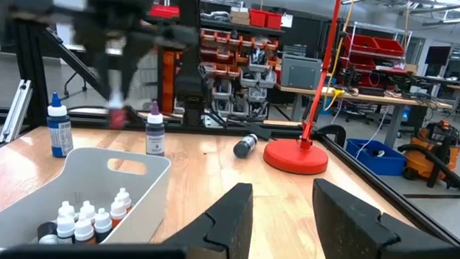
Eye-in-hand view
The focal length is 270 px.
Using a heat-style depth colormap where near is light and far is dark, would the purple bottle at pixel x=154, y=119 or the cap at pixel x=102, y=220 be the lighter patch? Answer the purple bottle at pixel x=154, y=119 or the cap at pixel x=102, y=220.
The cap.
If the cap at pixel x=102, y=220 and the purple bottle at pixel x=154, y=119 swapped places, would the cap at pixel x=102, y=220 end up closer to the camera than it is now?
No.
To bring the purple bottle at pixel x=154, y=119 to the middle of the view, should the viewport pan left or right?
Left.
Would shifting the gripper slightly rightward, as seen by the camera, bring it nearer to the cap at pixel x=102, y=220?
No.
